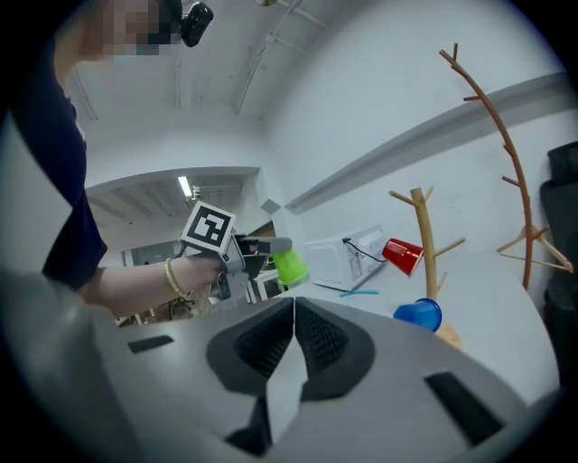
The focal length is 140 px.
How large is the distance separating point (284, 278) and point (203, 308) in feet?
10.358

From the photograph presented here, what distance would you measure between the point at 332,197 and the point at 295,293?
96.7cm

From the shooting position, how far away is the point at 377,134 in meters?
0.697

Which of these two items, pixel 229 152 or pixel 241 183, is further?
pixel 241 183

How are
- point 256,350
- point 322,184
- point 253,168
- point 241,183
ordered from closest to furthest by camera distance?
1. point 256,350
2. point 322,184
3. point 253,168
4. point 241,183

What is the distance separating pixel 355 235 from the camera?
60.5 centimetres

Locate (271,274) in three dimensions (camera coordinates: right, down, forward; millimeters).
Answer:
(-241, 445, 1322)

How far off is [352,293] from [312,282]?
29.5 cm

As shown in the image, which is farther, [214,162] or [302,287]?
[214,162]

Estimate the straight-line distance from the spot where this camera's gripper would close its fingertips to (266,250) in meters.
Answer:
0.140

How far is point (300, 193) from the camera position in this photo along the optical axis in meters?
1.485

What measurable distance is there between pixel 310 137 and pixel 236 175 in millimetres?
2982

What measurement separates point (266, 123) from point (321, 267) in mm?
2330

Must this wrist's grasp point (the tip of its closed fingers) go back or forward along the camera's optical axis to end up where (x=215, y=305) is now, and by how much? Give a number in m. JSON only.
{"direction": "forward", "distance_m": 0.079}

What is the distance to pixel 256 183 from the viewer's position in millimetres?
2037

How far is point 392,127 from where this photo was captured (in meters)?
0.601

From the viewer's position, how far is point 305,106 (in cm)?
112.9

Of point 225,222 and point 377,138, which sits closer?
point 225,222

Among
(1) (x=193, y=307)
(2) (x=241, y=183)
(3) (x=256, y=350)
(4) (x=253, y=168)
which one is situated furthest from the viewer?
(2) (x=241, y=183)

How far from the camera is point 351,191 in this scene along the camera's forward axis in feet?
3.645

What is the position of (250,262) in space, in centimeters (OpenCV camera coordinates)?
(-8.5, 6.2, 24.8)

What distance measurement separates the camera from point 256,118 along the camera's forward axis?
6.276ft

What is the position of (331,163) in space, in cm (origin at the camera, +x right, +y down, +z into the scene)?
(30.5, -56.0, 105.4)

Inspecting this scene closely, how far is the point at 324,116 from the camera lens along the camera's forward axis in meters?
0.987

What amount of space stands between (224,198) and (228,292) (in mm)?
5011

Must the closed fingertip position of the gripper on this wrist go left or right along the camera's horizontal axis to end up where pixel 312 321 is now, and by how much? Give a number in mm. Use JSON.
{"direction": "right", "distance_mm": 18}

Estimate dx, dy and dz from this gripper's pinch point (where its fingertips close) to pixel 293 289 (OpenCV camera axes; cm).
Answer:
(-0.1, 30.2, 66.7)
